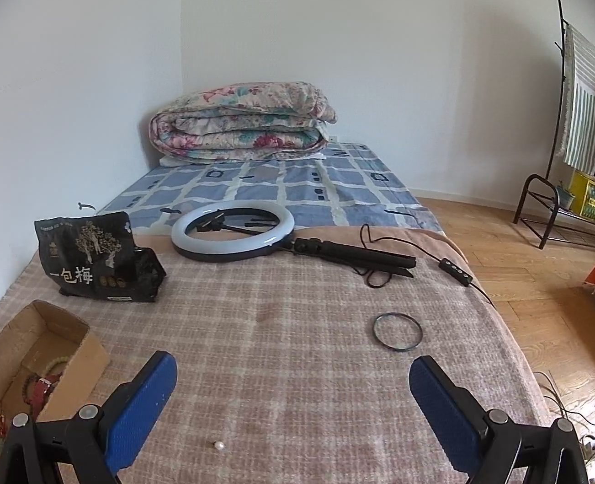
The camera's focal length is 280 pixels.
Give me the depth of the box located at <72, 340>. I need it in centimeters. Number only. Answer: 28.7
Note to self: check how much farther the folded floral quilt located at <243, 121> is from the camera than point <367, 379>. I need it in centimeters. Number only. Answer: 74.4
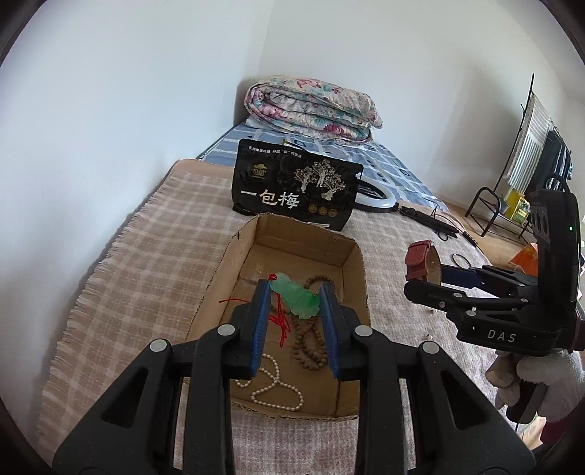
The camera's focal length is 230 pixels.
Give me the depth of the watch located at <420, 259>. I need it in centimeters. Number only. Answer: 16.2
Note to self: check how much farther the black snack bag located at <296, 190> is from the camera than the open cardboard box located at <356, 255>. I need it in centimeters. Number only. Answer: 9.7
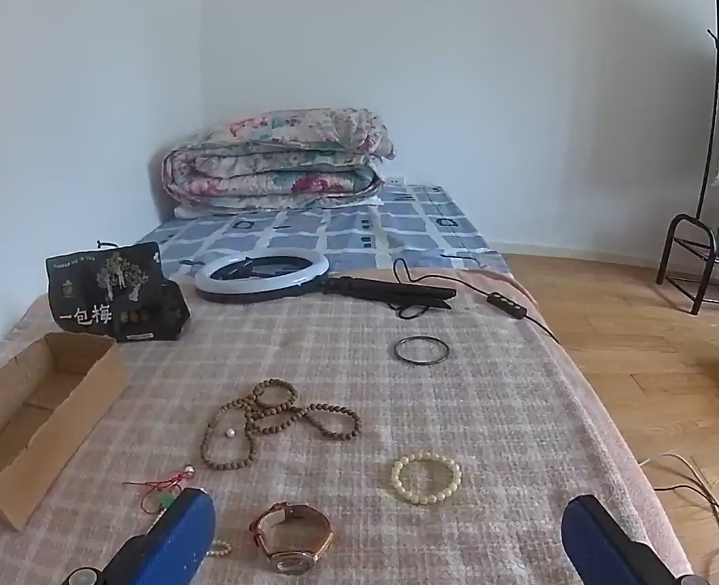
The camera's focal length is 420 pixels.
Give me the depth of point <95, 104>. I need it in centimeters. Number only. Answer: 89.1
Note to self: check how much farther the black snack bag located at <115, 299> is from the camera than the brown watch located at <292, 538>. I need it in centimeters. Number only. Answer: 27.6
